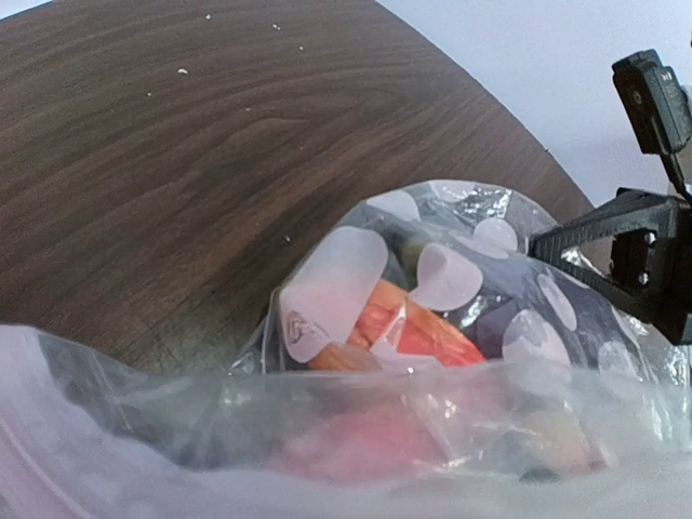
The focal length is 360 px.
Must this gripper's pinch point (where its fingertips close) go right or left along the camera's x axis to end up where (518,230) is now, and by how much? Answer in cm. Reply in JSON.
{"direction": "right", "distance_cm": 8.2}

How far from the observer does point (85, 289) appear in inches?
4.56

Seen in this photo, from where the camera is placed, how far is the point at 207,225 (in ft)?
0.500

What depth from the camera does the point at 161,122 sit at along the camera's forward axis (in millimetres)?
166

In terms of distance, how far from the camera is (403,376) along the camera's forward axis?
10.2 cm

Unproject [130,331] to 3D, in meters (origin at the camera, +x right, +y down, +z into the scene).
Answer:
(-0.085, 0.023, 0.118)

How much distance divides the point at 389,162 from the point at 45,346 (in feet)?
0.693

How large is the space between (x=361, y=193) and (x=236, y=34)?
0.556 feet

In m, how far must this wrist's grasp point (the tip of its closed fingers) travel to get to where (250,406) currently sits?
0.045

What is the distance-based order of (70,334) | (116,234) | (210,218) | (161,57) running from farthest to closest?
(161,57) > (210,218) > (116,234) > (70,334)

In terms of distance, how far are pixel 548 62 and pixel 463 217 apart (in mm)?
362

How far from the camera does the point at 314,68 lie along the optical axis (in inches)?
9.65

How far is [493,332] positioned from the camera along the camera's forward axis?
0.357 ft

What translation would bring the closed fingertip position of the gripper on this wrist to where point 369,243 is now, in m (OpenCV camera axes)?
(0.004, -0.062, 0.034)

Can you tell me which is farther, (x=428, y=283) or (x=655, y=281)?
(x=655, y=281)

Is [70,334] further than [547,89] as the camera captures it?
No

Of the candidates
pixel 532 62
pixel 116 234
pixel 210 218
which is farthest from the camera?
pixel 532 62

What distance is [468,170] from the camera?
0.875ft

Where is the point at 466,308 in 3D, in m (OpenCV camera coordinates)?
(0.035, 0.012, 0.112)

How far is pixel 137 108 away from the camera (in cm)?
16.3

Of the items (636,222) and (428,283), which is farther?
(636,222)

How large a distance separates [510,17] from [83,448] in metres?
0.548

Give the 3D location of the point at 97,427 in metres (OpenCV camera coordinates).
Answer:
(-0.091, 0.056, 0.098)

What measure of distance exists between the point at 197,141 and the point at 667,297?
259 millimetres

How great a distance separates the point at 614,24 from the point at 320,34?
1.127 feet

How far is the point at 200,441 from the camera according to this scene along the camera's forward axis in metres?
0.109
